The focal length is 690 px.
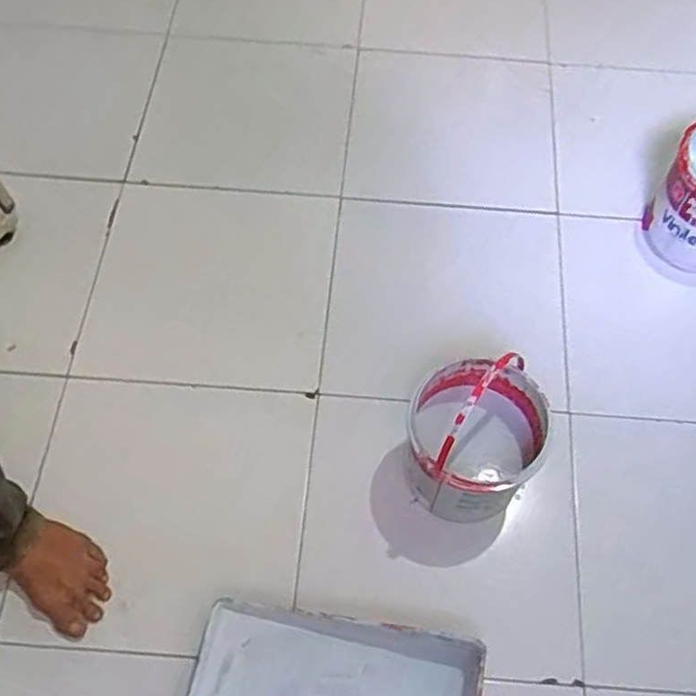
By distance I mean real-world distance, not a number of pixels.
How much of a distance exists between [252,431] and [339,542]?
0.762 feet

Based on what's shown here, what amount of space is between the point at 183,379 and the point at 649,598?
0.792m

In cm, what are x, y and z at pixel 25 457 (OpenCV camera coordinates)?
(-49.6, 17.0, 108.6)

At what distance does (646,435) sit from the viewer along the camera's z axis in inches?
42.47

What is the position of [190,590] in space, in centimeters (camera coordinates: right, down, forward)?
(-22.6, 35.0, 99.2)

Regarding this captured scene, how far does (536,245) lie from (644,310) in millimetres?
244

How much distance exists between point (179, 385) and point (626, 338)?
0.822 m

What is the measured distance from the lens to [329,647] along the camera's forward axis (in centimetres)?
90.2

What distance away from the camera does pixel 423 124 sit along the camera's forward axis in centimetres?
175.9

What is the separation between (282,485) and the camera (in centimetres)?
107.2

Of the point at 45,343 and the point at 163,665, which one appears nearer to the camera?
the point at 163,665

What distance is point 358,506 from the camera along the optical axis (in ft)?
3.396

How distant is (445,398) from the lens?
39.24 inches

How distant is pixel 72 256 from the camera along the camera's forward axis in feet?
4.188

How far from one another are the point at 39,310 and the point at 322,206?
0.525 metres

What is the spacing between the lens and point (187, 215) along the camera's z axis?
4.371 feet

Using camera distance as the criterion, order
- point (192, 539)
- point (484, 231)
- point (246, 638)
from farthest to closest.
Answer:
point (484, 231) > point (192, 539) > point (246, 638)

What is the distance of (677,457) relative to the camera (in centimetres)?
106.4

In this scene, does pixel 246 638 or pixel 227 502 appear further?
pixel 227 502

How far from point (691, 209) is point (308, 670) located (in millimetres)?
930

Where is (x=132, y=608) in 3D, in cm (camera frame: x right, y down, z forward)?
(-30.1, 36.5, 96.4)

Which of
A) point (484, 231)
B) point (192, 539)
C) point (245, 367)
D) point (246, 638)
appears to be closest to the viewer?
point (246, 638)

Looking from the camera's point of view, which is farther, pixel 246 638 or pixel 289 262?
pixel 289 262
